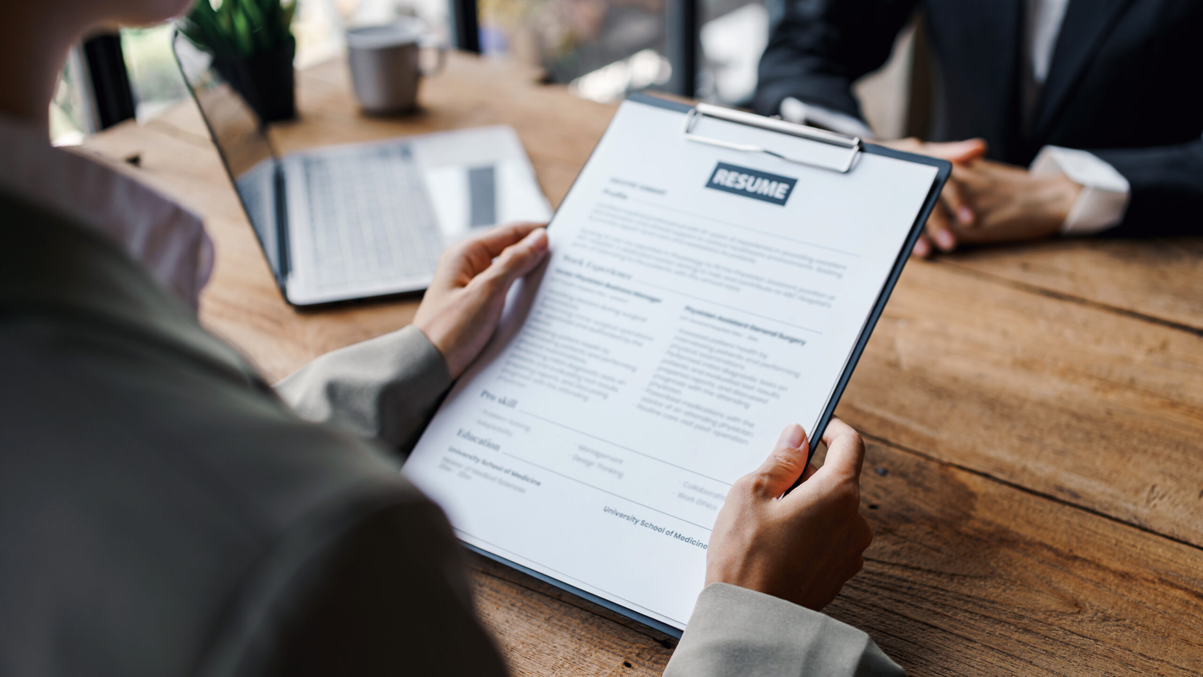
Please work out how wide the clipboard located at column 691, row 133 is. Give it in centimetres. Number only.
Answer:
20.1
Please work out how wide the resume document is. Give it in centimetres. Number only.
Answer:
22.3
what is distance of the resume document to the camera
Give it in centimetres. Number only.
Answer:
51.0
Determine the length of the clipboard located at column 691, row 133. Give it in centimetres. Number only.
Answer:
32.0
